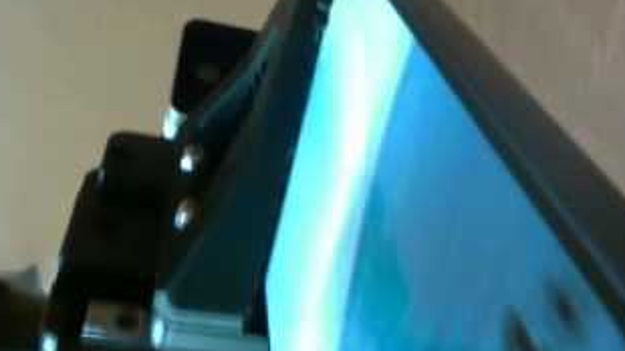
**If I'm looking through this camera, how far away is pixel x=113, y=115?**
From the viewpoint of this photo, pixel x=113, y=115 is 754 mm away.

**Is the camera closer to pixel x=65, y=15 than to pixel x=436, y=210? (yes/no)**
No

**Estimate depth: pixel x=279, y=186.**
Seen from the camera, pixel x=279, y=186 lies at a depth of 141 mm.

